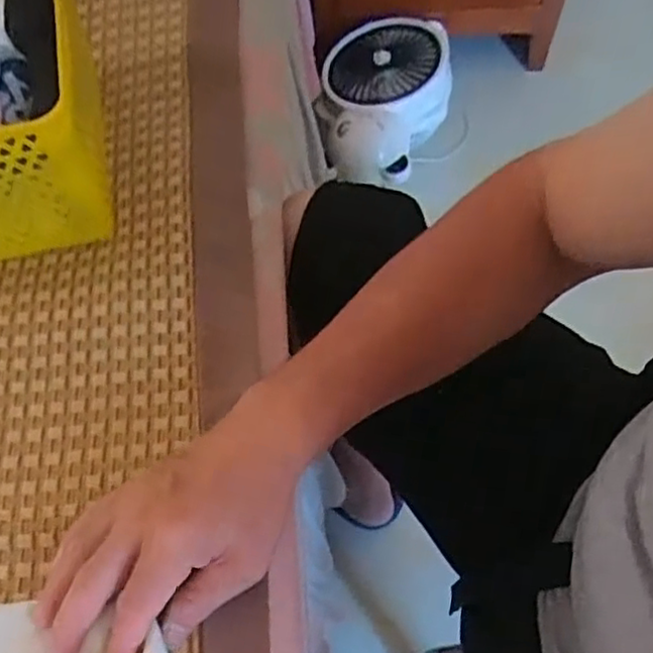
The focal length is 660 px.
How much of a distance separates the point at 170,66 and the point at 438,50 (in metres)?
0.617

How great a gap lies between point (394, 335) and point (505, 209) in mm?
97

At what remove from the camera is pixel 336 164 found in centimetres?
118.1

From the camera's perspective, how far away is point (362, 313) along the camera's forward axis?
1.359 feet

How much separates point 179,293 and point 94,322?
0.212ft

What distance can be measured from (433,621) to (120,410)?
0.475 metres

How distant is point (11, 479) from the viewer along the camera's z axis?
417 mm

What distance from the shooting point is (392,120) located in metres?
1.147

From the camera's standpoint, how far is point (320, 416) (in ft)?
1.297

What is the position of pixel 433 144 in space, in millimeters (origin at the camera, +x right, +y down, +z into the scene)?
(181, -296, 1256)

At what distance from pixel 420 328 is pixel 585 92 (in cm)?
130.2

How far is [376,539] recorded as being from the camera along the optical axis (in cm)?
90.3

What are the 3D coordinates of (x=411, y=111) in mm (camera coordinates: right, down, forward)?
(128, -320, 1147)

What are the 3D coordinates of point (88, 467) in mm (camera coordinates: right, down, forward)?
(-160, 96, 424)

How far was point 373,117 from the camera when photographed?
114.7 centimetres

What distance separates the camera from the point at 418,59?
3.798ft

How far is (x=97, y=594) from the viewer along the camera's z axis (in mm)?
347
